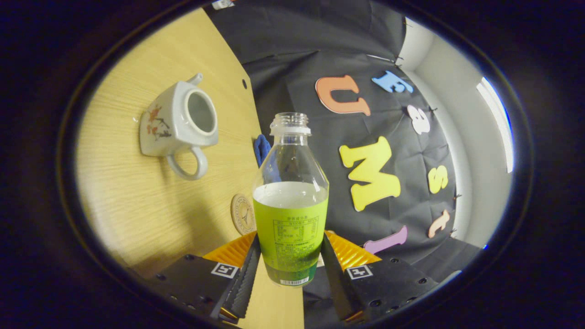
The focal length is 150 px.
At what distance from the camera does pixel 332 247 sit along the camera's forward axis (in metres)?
0.100

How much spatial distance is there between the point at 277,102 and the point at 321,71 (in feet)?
1.344

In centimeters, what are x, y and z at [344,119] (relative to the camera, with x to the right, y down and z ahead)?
(27.1, -29.2, 70.6)

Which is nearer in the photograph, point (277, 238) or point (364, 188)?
point (277, 238)

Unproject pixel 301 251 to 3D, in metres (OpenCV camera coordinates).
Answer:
(0.006, 0.075, 0.098)

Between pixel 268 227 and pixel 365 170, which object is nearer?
pixel 268 227

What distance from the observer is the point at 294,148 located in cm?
10.7

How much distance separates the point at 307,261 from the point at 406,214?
85.6 centimetres

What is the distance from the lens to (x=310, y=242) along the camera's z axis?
0.100m

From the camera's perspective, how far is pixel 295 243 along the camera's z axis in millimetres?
95

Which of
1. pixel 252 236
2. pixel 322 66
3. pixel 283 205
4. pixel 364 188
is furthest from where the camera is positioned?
pixel 322 66

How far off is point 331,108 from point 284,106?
24.9 centimetres

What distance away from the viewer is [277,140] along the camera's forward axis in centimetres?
11.1

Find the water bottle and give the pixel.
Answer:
(290, 201)

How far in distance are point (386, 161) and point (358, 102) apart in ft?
1.371

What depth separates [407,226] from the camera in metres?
0.604

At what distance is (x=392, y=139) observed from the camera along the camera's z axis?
2.292ft

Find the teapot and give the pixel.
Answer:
(176, 120)

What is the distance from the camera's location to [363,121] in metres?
0.710
